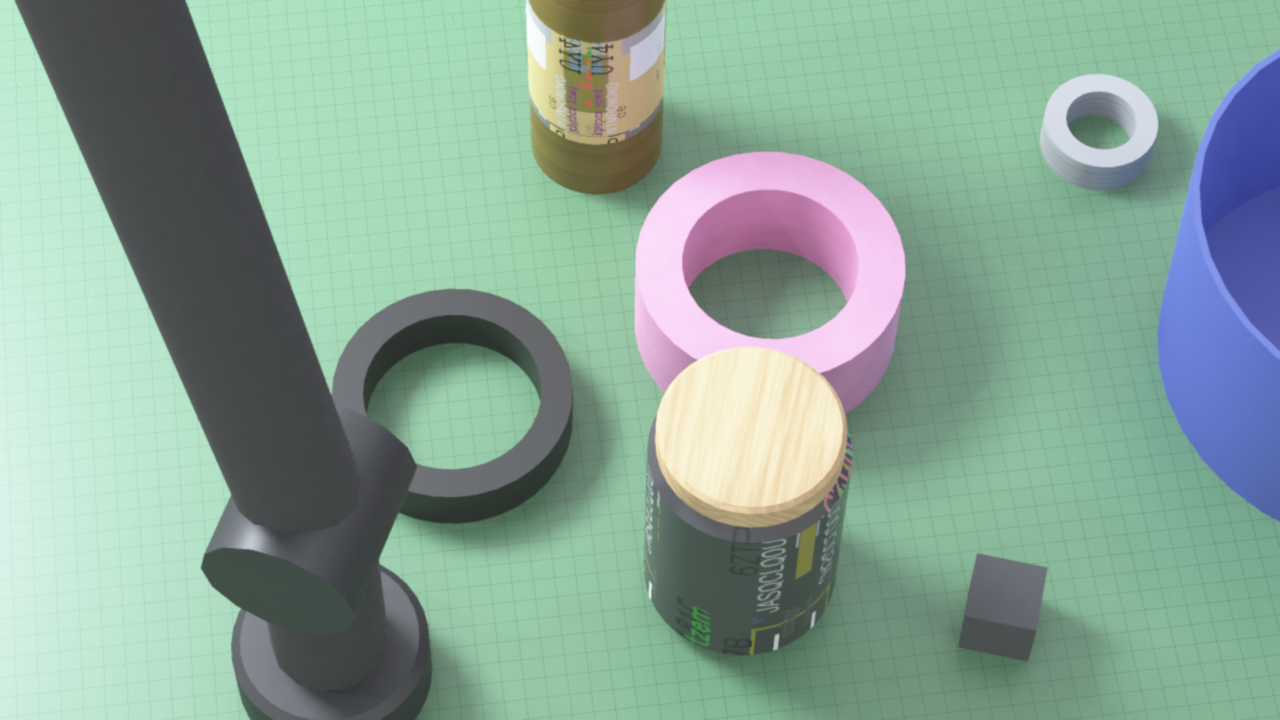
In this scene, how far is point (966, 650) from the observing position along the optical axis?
1.337m

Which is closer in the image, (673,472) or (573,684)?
(673,472)

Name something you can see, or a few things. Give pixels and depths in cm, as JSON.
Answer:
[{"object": "cube", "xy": [1003, 607], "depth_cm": 131.4}, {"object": "jar", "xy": [745, 500], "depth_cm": 122.8}]

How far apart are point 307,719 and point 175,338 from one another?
25.9 cm

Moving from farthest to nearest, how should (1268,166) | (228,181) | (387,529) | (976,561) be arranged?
1. (1268,166)
2. (976,561)
3. (387,529)
4. (228,181)

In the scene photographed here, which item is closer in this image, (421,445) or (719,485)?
(719,485)

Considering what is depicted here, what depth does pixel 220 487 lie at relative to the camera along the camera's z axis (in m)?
1.372

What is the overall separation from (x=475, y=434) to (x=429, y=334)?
0.163ft

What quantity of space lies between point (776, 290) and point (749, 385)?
6.98 inches

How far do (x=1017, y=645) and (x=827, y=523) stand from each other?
0.119m

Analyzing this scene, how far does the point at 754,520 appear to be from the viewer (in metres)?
1.232

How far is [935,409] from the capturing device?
1.395 m

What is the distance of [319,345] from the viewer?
1.408 meters

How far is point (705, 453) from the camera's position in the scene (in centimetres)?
123.8

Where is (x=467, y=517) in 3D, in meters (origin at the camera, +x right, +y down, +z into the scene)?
(-0.073, 0.067, 1.360)

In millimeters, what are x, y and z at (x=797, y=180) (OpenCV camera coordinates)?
(68, -78, 1398)

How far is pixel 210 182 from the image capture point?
100.3cm

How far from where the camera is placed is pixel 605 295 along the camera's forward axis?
1423 millimetres
